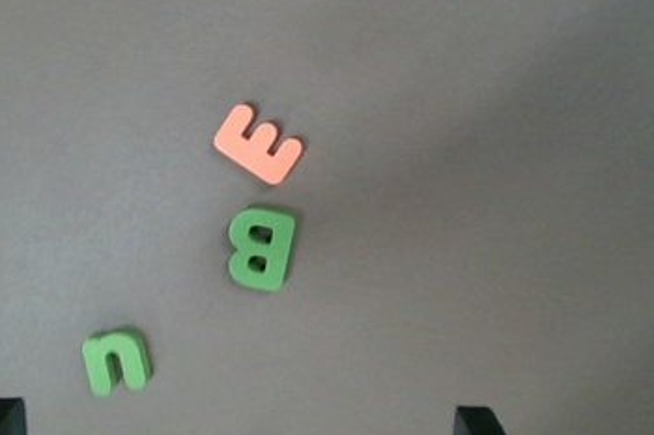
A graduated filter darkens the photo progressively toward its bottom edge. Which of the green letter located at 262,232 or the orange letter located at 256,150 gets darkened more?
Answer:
The green letter
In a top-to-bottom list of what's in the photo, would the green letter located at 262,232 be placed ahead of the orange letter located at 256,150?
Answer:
No
